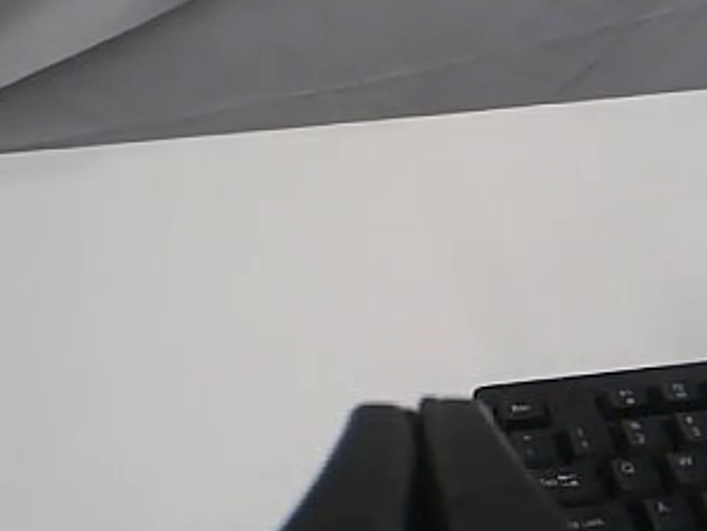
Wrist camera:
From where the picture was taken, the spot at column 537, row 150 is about 612 mm away.
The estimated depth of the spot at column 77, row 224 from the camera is 570 mm.
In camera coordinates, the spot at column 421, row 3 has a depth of 964 mm.
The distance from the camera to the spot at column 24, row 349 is 492 mm.
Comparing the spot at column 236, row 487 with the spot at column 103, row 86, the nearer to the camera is the spot at column 236, row 487.
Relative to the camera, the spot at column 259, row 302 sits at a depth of 512 mm.
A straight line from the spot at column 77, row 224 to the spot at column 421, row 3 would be 480 mm long.
